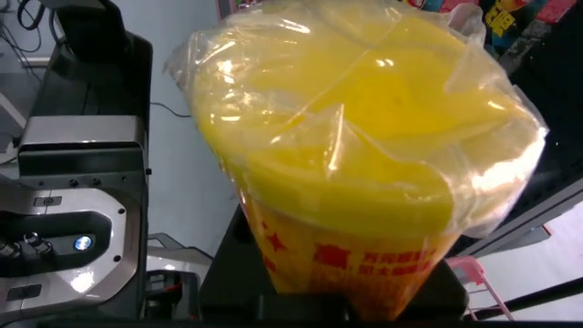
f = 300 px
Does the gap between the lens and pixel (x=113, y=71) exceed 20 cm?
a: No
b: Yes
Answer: b
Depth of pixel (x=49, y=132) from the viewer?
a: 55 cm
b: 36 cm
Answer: b
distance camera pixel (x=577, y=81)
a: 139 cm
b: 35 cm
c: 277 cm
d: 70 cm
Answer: b
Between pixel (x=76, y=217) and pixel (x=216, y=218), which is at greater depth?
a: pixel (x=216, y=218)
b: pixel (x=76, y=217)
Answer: a
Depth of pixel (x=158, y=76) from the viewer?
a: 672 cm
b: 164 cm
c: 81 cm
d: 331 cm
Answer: b
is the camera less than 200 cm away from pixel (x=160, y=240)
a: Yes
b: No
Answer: a
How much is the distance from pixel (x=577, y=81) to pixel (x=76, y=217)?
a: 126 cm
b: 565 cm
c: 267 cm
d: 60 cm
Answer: d
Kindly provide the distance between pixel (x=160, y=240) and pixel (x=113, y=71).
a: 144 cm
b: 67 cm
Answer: b
